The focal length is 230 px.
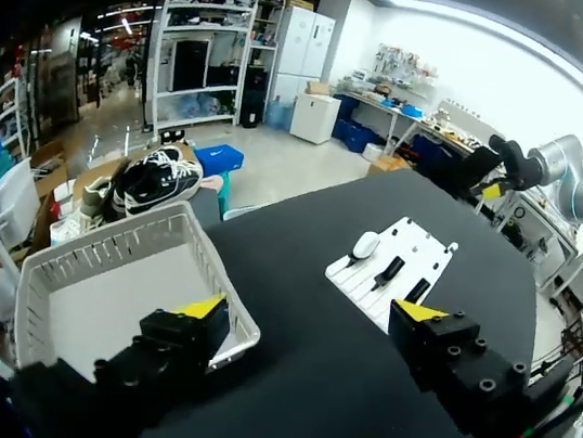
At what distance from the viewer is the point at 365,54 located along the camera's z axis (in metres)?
2.999

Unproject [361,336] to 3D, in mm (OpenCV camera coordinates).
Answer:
(96, 169, 285)

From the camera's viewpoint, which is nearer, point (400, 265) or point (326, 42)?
point (400, 265)

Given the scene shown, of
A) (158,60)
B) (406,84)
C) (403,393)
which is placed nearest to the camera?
(403,393)

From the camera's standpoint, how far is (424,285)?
0.314m

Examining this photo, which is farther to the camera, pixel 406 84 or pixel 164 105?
pixel 406 84

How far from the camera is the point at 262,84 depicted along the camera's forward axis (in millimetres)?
2860

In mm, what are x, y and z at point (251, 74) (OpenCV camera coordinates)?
(-593, -2001, 2696)

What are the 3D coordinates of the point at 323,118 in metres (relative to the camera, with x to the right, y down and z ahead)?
(0.374, -1.229, 2.596)

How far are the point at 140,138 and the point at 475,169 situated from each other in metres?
3.749

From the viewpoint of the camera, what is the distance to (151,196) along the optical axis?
0.507 m

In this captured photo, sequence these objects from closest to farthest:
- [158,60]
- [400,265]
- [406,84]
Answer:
[400,265], [158,60], [406,84]

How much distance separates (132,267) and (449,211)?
0.834 metres

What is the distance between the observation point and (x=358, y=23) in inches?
101.71

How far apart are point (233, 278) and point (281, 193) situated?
5.191ft

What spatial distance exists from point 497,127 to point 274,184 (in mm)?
2803

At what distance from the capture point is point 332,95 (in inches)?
127.63

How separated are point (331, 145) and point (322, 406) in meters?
3.058

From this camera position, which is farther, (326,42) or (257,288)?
(326,42)

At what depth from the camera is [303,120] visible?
9.030ft

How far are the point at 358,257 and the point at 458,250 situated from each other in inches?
13.00

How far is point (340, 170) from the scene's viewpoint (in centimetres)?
241.7

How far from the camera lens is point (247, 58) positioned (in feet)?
8.007
